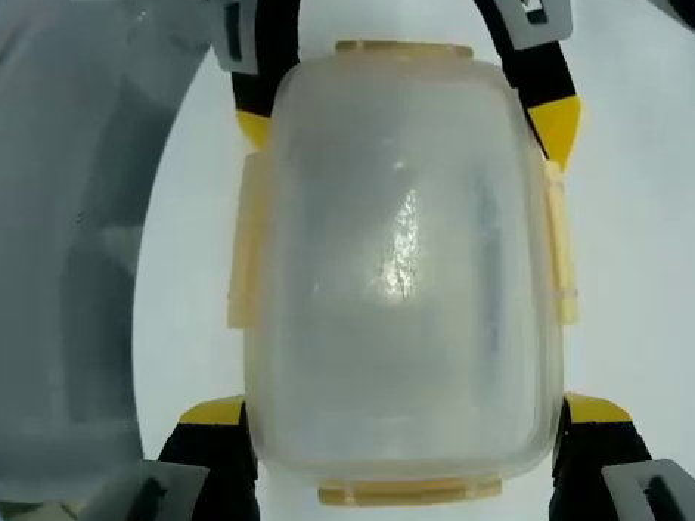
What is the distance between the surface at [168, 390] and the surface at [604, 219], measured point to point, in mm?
roughly 310 mm
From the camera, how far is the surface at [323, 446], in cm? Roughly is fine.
About 10 cm from the camera.
